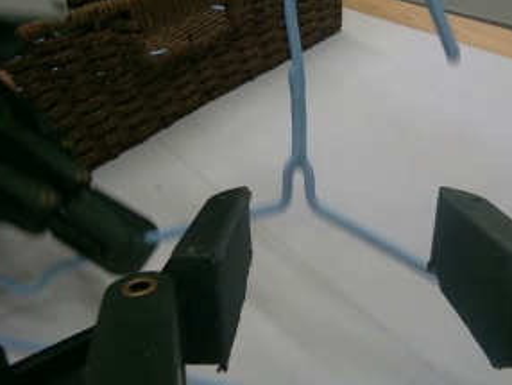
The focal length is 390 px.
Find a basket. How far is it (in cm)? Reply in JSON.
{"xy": [119, 68], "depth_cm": 29.5}
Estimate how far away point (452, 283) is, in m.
0.093
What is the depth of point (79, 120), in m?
0.295
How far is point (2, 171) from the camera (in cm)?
17.4
